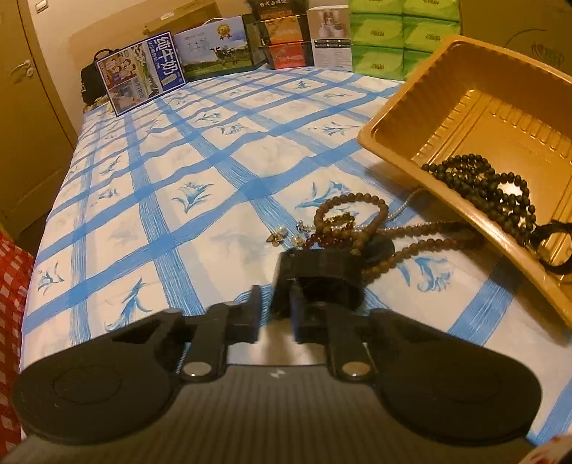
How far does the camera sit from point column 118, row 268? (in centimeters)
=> Looks like 23.6 centimeters.
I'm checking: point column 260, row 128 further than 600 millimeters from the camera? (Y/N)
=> N
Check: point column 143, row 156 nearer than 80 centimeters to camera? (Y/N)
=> Y
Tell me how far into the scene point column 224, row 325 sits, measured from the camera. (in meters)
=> 0.084 meters or so.
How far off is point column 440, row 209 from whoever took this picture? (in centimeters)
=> About 22.8 centimeters.
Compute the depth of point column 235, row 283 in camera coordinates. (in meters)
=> About 0.208 meters from the camera.
